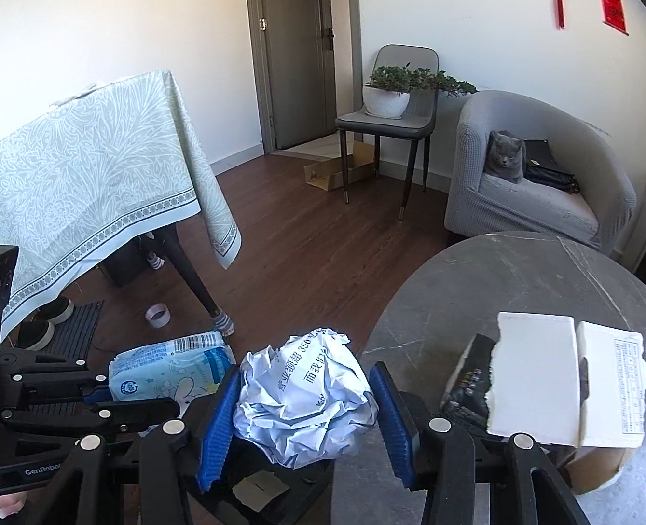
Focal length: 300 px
| camera range to the point at (148,416) | 5.0 inches |
| camera range to the point at (313,491) | 18.4 inches |
| farther object (the point at (175,125) | the point at (500,77)) | the point at (500,77) |
